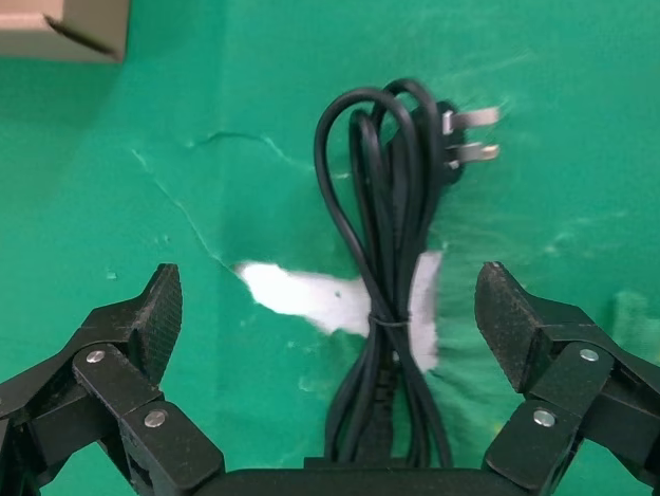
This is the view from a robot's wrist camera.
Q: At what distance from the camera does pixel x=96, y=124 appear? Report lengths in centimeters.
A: 25.5 centimetres.
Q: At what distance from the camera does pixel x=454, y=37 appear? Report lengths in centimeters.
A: 21.5 centimetres.
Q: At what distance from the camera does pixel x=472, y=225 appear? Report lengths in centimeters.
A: 22.0 centimetres.
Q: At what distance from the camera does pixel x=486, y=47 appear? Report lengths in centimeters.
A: 21.2 centimetres.
